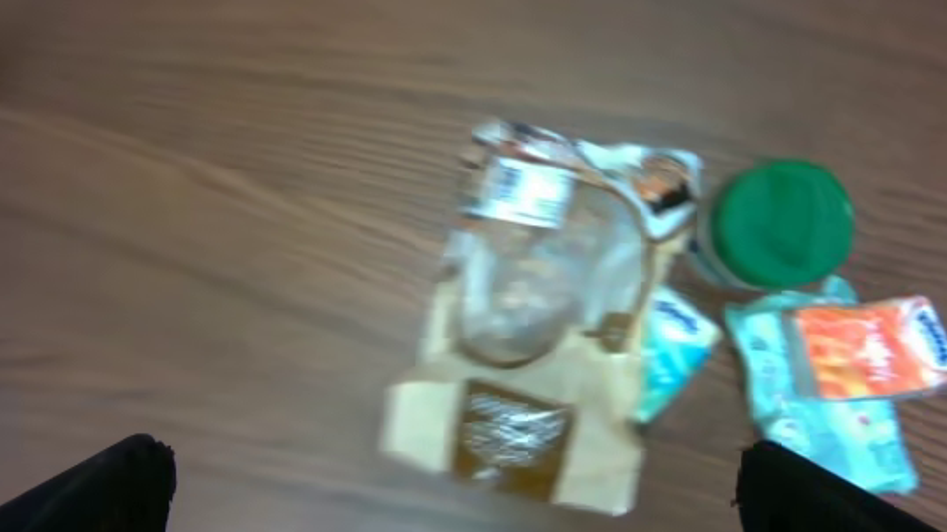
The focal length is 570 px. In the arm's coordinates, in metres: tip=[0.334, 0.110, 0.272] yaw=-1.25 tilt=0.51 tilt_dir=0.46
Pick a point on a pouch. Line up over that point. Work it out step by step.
Pouch: pixel (523, 358)
Spot straight below the gripper: (501, 347)
Error right in the image ~ 0.014 m
Error up in the image ~ -0.007 m
Image right, in the arm's axes = (cos(yaw), sin(yaw)) = (cos(-1.25), sin(-1.25)) = (0.315, -0.949)
Image up, in the arm's axes = (-sin(yaw), cos(yaw)) = (0.949, 0.315)
Move = error right * image right + error up * image up = 0.014 * (0.315, -0.949) + (-0.007) * (0.949, 0.315) = (-0.002, -0.015) m
New position = tip + move = (0.334, 0.110) + (-0.002, -0.015) = (0.332, 0.095) m
Distance to move = sqrt((-0.002)**2 + (-0.015)**2) = 0.015 m
Lined up to begin with (within 0.02 m)? 0.015 < 0.02, so yes
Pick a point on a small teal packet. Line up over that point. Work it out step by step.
Small teal packet: pixel (668, 353)
Spot straight below the gripper: (501, 347)
Error right in the image ~ 0.098 m
Error up in the image ~ -0.002 m
Image right, in the arm's axes = (cos(yaw), sin(yaw)) = (cos(-1.25), sin(-1.25)) = (0.315, -0.949)
Image up, in the arm's axes = (-sin(yaw), cos(yaw)) = (0.949, 0.315)
Move = error right * image right + error up * image up = 0.098 * (0.315, -0.949) + (-0.002) * (0.949, 0.315) = (0.029, -0.094) m
New position = tip + move = (0.334, 0.110) + (0.029, -0.094) = (0.363, 0.016) m
Distance to move = sqrt(0.029**2 + (-0.094)**2) = 0.098 m
Lined up to begin with (within 0.02 m)? 0.098 >= 0.02, so no
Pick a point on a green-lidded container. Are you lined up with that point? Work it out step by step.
Green-lidded container: pixel (782, 222)
Spot straight below the gripper: (501, 347)
Error right in the image ~ 0.140 m
Error up in the image ~ 0.067 m
Image right, in the arm's axes = (cos(yaw), sin(yaw)) = (cos(-1.25), sin(-1.25)) = (0.315, -0.949)
Image up, in the arm's axes = (-sin(yaw), cos(yaw)) = (0.949, 0.315)
Move = error right * image right + error up * image up = 0.140 * (0.315, -0.949) + 0.067 * (0.949, 0.315) = (0.108, -0.112) m
New position = tip + move = (0.334, 0.110) + (0.108, -0.112) = (0.442, -0.002) m
Distance to move = sqrt(0.108**2 + (-0.112)**2) = 0.156 m
Lined up (within 0.02 m)? 0.156 >= 0.02, so no
